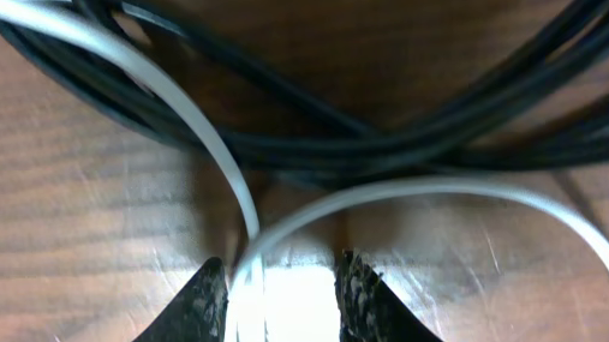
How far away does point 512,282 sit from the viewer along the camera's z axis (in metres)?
0.10

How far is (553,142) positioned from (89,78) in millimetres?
106

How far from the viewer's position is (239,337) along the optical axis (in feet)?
0.35

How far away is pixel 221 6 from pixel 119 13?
2.3cm

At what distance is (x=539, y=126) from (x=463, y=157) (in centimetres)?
1.8

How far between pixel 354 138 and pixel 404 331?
4.2 cm

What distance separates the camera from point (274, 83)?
86 millimetres

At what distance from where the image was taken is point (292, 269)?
3.99 inches

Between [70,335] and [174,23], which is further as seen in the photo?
[70,335]

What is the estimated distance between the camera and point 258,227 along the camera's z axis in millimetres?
97

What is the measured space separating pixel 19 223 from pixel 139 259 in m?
0.03

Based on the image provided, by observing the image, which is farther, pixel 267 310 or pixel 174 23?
pixel 267 310

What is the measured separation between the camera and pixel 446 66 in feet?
0.28

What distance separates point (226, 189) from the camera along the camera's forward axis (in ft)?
0.31

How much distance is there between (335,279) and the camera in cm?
10.3

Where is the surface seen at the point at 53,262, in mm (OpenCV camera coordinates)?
(-69, 25, 103)

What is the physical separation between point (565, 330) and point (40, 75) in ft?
0.48

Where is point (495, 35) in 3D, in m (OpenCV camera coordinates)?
(0.040, -0.029, 0.085)

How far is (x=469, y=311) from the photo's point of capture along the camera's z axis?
107mm

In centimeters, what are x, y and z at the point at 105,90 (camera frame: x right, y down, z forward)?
(-4.5, -1.8, 8.4)
